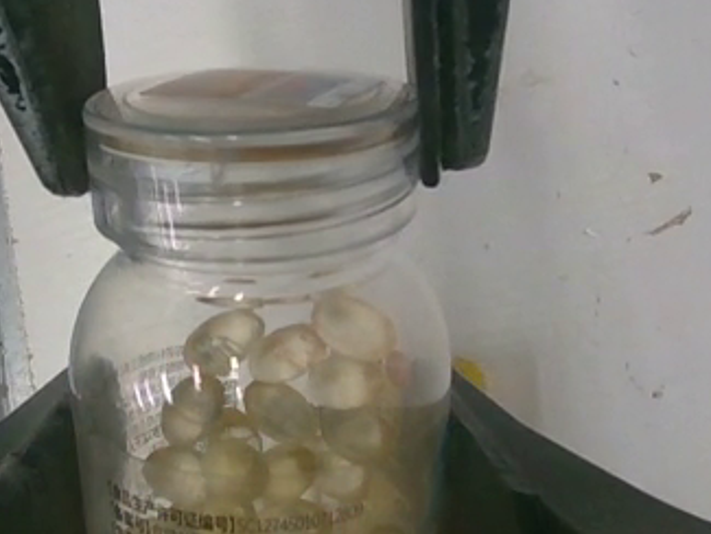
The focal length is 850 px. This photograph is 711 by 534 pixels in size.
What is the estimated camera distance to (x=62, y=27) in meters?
0.092

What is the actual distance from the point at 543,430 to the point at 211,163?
22.3 cm

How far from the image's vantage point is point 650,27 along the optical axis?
30.4 centimetres

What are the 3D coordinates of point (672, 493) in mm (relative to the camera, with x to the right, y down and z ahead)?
(100, 72, 279)

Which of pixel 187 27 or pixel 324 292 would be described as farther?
pixel 187 27

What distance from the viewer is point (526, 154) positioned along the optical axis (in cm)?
30.2

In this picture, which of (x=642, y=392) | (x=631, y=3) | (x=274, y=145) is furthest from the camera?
(x=631, y=3)

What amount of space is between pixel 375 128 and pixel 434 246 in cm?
21.0

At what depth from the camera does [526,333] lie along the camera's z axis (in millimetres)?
292

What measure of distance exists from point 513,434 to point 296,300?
3.4cm

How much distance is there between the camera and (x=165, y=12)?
32.4 centimetres

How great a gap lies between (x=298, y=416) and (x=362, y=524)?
1.6cm

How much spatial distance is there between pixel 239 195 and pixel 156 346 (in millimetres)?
21

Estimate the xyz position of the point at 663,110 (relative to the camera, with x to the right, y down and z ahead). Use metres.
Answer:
(0.104, -0.053, 0.299)

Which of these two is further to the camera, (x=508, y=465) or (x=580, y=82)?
(x=580, y=82)

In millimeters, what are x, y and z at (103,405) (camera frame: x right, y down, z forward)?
(-31, 17, 101)

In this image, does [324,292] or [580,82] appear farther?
[580,82]

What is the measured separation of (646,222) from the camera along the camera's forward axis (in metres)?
0.294

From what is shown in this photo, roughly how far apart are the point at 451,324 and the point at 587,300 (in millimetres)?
45

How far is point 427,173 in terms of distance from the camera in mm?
101

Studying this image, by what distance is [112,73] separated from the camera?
322mm

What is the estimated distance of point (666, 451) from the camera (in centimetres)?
28.1

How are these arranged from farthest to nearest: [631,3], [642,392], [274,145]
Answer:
[631,3], [642,392], [274,145]
